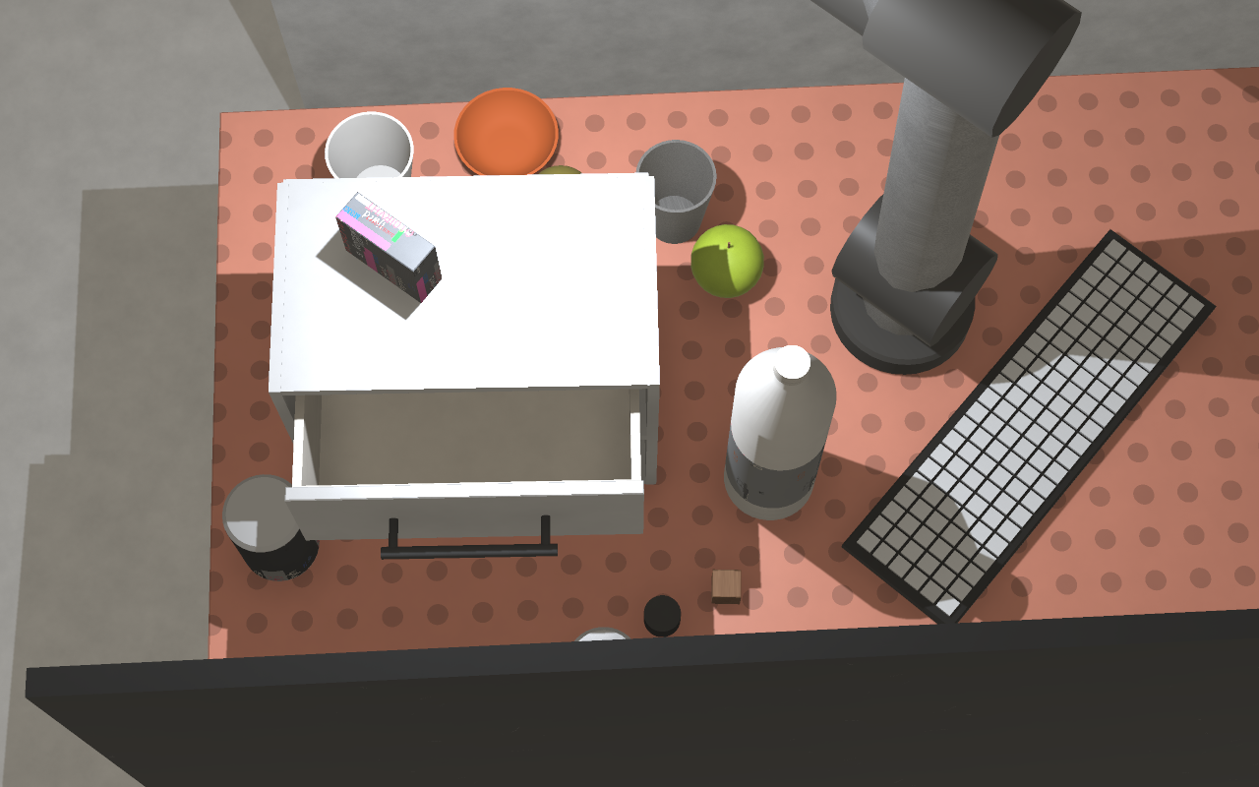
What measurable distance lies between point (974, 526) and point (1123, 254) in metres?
0.329

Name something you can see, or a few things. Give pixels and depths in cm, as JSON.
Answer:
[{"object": "box", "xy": [389, 247], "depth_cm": 170.5}, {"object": "bottle", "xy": [778, 432], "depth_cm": 175.8}]

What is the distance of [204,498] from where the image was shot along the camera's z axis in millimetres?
2876

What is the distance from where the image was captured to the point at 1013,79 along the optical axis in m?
1.429

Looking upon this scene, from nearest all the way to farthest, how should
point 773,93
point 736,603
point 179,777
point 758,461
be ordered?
point 179,777
point 758,461
point 736,603
point 773,93

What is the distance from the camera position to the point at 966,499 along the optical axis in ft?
6.472

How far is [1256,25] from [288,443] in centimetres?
150.6

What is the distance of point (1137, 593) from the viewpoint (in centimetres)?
195.8

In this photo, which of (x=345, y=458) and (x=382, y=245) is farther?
(x=345, y=458)

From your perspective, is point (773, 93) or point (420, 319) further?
point (773, 93)

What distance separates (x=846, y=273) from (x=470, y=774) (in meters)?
0.590

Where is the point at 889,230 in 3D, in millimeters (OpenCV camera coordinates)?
(229, -143, 1808)

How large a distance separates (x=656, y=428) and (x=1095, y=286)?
50.7 cm

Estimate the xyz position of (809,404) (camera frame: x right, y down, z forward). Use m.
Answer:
(0.153, 0.010, 1.744)

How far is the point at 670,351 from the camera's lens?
2.044 meters

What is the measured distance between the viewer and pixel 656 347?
174.8 cm

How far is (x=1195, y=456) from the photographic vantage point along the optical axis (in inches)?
78.94

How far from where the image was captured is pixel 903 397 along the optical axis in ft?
6.648
